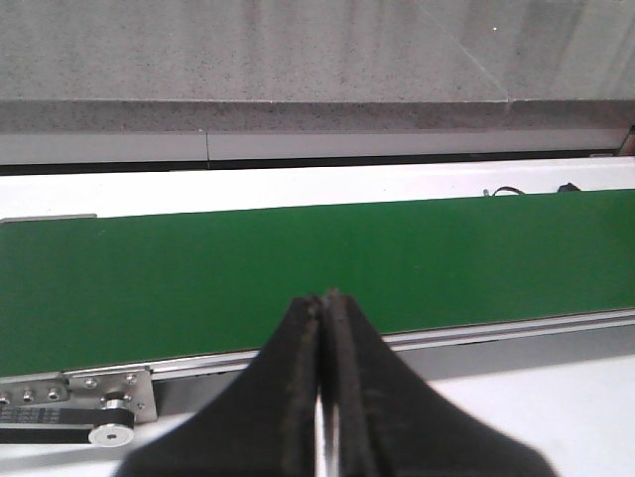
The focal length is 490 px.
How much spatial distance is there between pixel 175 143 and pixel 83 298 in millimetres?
266

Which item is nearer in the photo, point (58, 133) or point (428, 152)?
point (58, 133)

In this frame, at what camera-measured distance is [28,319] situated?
1.106 feet

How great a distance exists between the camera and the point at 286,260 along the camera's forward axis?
40.3 cm

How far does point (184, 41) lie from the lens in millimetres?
655

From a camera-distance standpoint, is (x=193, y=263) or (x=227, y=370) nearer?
(x=227, y=370)

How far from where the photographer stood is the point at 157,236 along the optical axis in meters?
0.410

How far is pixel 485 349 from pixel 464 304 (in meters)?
0.082

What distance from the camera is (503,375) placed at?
0.418m

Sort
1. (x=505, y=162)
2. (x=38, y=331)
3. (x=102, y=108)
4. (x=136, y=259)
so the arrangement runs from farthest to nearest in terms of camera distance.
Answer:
(x=505, y=162)
(x=102, y=108)
(x=136, y=259)
(x=38, y=331)

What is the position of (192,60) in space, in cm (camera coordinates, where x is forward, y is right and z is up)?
(61.1, -15.7, 19.5)

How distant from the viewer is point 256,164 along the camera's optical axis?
2.036 feet

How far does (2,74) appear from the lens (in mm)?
538

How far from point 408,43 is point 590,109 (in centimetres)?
26.5

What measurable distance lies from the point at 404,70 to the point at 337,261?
0.349 metres

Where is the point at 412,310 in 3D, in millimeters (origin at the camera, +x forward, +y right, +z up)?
(374, 72, -72)

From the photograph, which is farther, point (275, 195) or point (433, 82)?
point (433, 82)

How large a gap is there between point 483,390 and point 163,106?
423 millimetres

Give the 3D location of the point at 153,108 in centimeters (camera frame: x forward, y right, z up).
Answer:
(53.2, -18.0, 11.7)

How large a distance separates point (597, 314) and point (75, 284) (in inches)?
15.81

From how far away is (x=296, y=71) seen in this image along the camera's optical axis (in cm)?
61.6

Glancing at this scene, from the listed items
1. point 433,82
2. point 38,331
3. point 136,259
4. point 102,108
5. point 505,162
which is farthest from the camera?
point 505,162

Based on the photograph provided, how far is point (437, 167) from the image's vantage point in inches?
25.64
